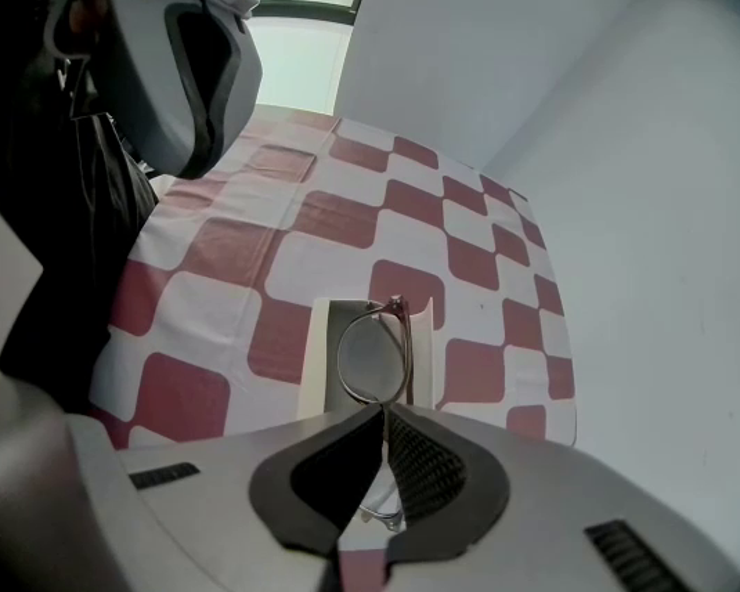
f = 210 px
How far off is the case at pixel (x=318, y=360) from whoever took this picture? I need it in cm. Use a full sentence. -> The case at pixel (x=318, y=360) has a depth from the camera of 14.8 cm.
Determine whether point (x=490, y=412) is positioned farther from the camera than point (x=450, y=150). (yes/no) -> No.
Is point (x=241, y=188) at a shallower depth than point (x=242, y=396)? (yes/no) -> No.
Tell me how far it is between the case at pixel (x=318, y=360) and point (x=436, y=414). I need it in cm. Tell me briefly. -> Straight-line distance, the case at pixel (x=318, y=360) to point (x=436, y=414): 9.1 cm.
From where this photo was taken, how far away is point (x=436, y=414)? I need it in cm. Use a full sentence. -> From where the picture was taken, point (x=436, y=414) is about 9.2 cm away.
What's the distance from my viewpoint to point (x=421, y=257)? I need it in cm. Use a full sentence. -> Along the camera's viewing axis, point (x=421, y=257) is 23.1 cm out.
